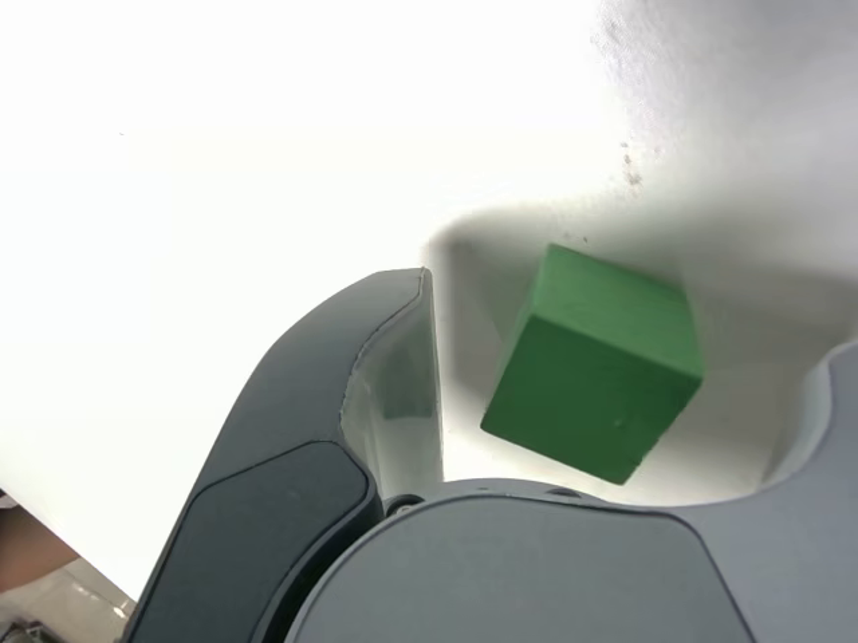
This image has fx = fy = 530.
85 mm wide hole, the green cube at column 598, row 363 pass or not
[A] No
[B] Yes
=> [B]
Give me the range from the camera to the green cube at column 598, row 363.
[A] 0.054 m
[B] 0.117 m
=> [B]
